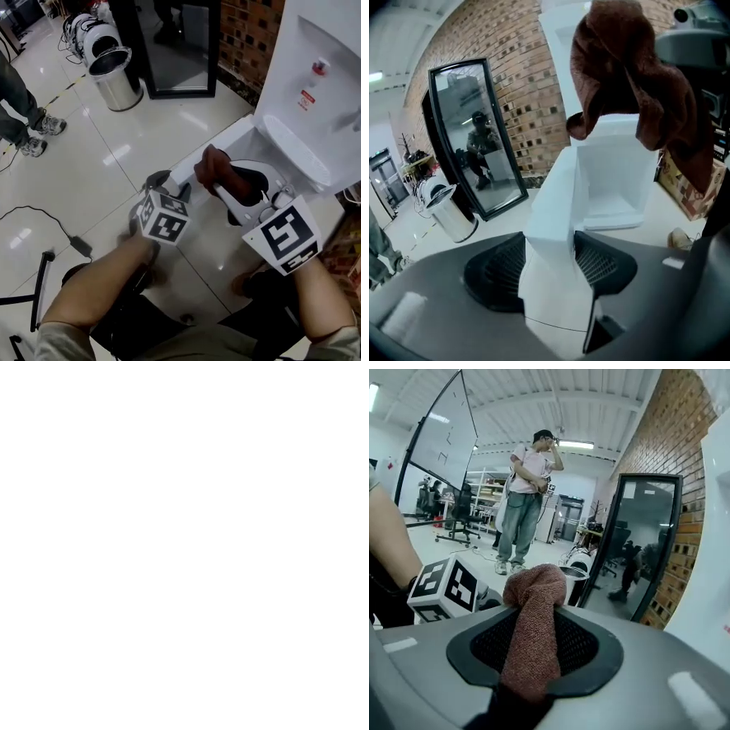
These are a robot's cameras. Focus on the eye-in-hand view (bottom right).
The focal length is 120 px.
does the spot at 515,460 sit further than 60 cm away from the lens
yes
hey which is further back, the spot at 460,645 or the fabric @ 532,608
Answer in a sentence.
Of the spot at 460,645 and the fabric @ 532,608, the one farther from the camera is the fabric @ 532,608.
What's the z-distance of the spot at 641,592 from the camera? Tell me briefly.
The spot at 641,592 sits 58.4 cm from the camera.
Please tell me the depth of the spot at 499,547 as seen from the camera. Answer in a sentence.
The distance from the camera to the spot at 499,547 is 126.2 cm.
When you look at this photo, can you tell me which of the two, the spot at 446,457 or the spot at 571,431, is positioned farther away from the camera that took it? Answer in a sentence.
As for the spot at 446,457 and the spot at 571,431, the farther away is the spot at 571,431.
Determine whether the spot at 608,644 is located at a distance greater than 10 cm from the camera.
no
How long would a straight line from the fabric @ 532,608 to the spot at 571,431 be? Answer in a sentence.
The Euclidean distance from the fabric @ 532,608 to the spot at 571,431 measures 344.4 cm.
